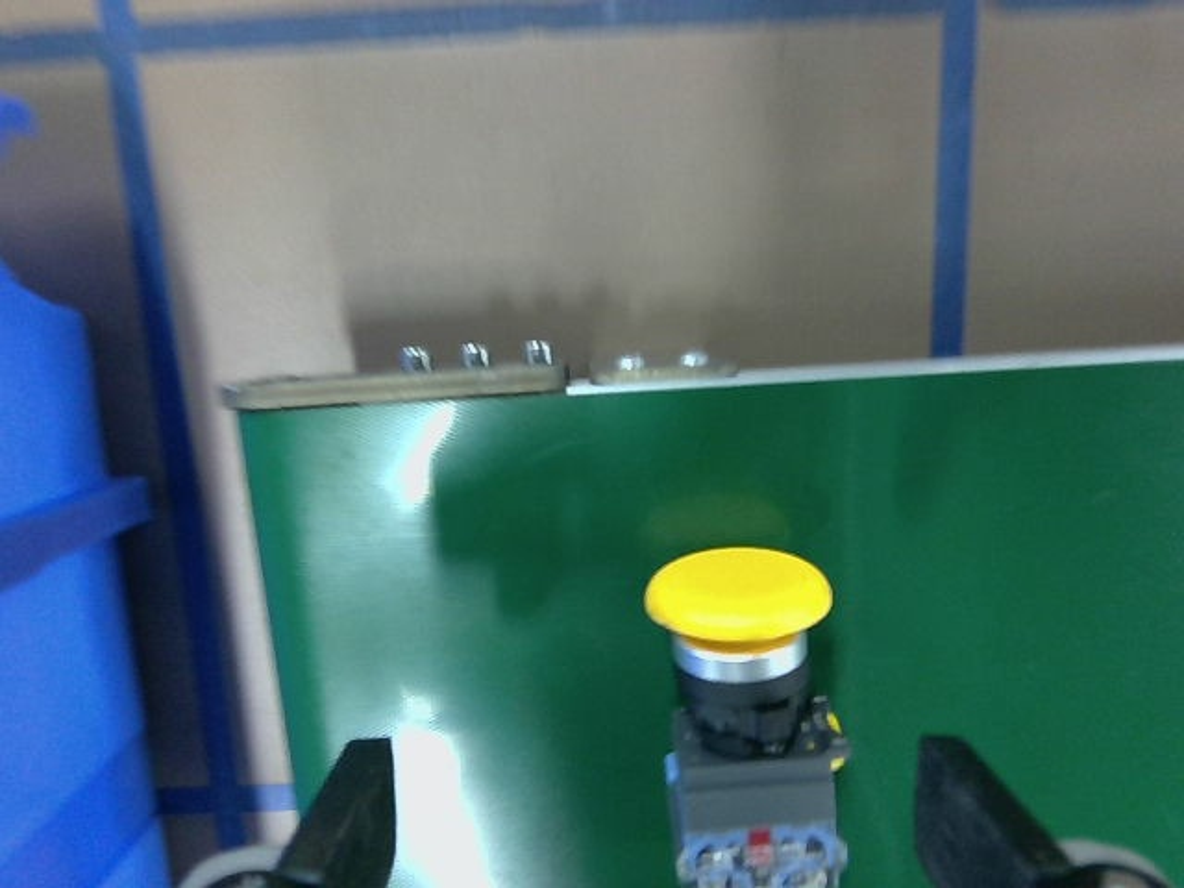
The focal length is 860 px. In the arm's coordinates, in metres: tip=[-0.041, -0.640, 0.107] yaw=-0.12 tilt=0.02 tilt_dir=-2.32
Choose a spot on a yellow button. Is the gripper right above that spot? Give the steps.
Yellow button: pixel (716, 596)
Spot straight below the gripper: (652, 658)
Error right in the picture ≈ 0.015 m
Error up in the picture ≈ 0.019 m
Picture right, in the arm's axes = (cos(yaw), sin(yaw)) = (cos(-0.12), sin(-0.12)) = (0.993, -0.120)
Picture up, in the arm's axes = (-sin(yaw), cos(yaw)) = (0.120, 0.993)
Move = error right × picture right + error up × picture up = 0.015 × (0.993, -0.120) + 0.019 × (0.120, 0.993) = (0.017, 0.017) m
New position = tip + move = (-0.041, -0.640) + (0.017, 0.017) = (-0.024, -0.623) m
Length of the move = √(0.017² + 0.017²) = 0.024 m
Lined up (within 0.02 m)? 0.024 ≥ 0.02, so no
